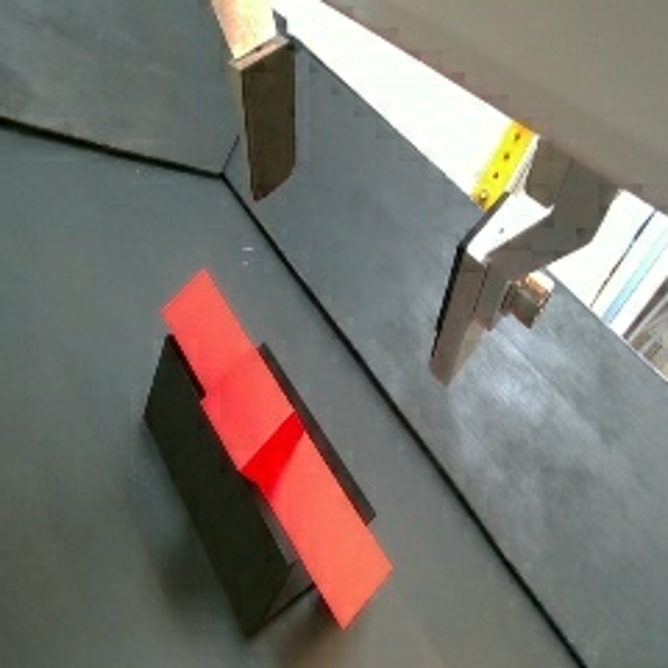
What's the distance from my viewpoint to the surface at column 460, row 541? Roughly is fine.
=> about 35 cm
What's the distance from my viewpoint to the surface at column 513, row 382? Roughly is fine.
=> about 42 cm
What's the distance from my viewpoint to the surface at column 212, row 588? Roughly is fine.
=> about 22 cm
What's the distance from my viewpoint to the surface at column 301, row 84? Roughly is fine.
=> about 61 cm
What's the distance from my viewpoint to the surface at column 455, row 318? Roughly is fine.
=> about 12 cm
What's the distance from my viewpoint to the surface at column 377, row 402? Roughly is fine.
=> about 42 cm
